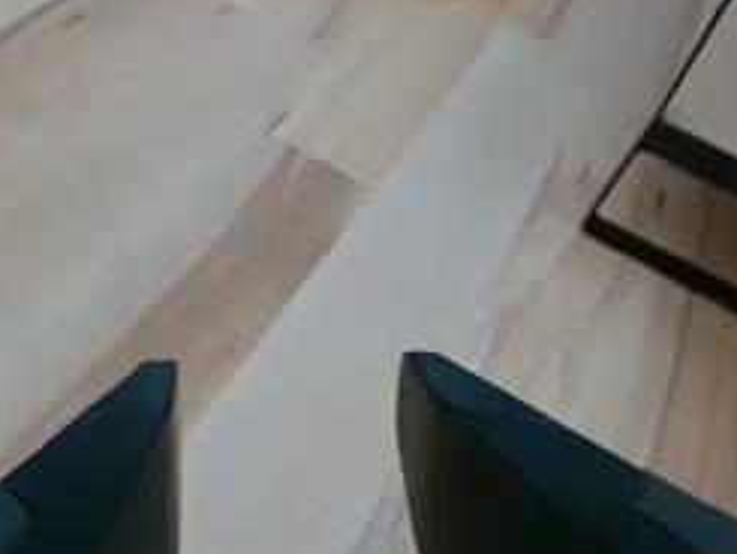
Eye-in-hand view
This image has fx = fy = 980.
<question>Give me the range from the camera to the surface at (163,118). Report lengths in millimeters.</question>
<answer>~298 millimeters.</answer>
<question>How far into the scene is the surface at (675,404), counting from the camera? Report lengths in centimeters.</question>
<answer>~28.4 centimeters.</answer>
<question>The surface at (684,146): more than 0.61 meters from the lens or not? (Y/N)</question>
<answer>N.</answer>
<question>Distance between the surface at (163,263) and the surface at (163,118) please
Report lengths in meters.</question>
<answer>~0.064 meters.</answer>
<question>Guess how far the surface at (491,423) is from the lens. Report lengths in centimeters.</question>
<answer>~9.0 centimeters.</answer>
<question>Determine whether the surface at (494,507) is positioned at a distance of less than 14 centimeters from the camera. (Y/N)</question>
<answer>Y.</answer>
